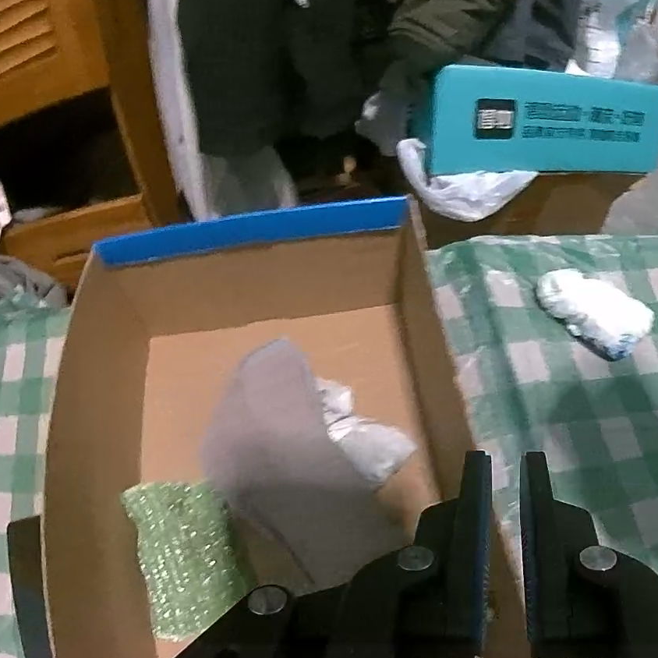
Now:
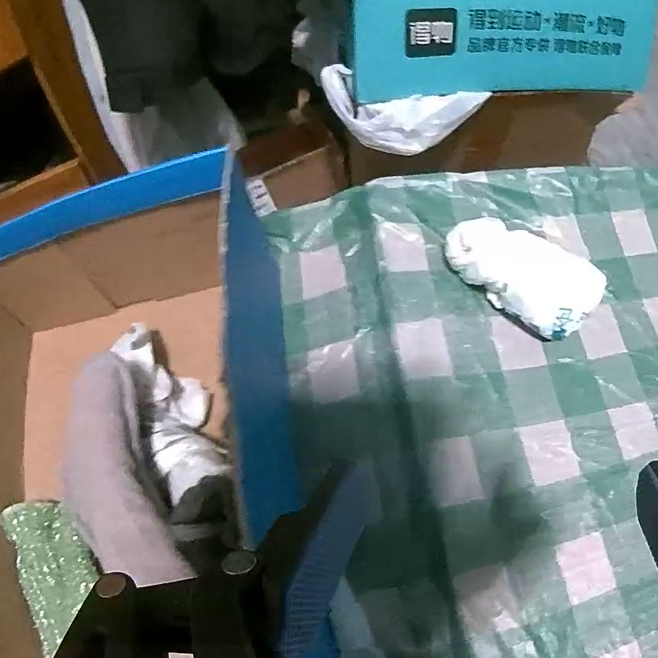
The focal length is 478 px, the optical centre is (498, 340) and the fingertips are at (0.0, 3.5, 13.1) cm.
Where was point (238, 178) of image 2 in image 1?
[411, 225]
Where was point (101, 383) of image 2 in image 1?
[286, 371]
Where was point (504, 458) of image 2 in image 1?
[591, 440]
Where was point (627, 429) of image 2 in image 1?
out of view
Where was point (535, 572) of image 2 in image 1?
[619, 523]
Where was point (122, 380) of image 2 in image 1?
[304, 371]
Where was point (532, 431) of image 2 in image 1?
[607, 422]
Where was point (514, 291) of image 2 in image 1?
[592, 321]
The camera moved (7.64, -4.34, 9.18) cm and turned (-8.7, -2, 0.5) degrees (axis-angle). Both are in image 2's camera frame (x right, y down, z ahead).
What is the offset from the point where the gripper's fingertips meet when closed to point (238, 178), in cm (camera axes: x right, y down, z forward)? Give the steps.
In image 1: (411, 225)
Lens distortion: too large to triangulate
Depth ≈ 19.2 cm
Right of the camera ≈ -12.2 cm
Down from the camera ≈ -7.6 cm
Offset = (right, down, depth) - fingertips = (-12.2, -7.6, 19.2) - (0.0, 3.5, 13.1) = (-12.2, -11.1, 6.1) cm
Would the fingertips close on that exact spot? no
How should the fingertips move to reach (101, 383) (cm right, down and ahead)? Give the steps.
In image 1: (286, 371)
Lens distortion: too large to triangulate
Depth ≈ 16.7 cm
Right of the camera ≈ -18.7 cm
Down from the camera ≈ 2.0 cm
Offset = (right, down, depth) - fingertips = (-18.7, 2.0, 16.7) - (0.0, 3.5, 13.1) = (-18.7, -1.5, 3.6) cm
Would the fingertips close on that exact spot? no
